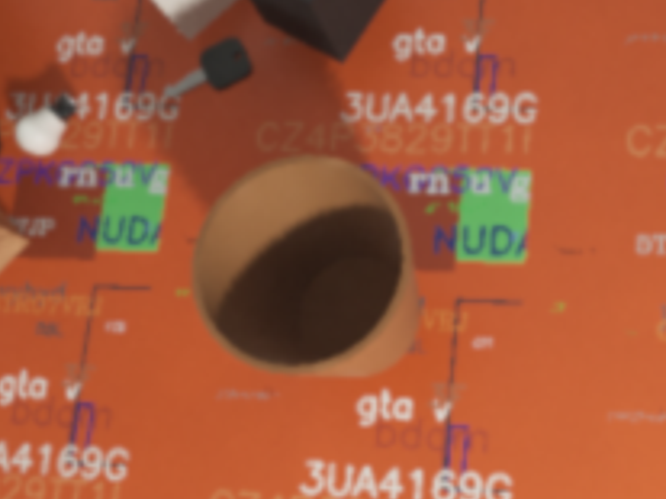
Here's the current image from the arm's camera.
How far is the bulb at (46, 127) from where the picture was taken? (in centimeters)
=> Approx. 44.8 centimeters
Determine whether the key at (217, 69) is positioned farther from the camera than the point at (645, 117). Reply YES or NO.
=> YES
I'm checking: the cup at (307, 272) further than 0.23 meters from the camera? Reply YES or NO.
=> YES
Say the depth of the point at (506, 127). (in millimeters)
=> Approx. 391 millimeters
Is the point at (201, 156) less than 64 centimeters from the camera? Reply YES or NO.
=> YES
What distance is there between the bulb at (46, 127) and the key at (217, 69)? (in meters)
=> Approx. 0.088 meters
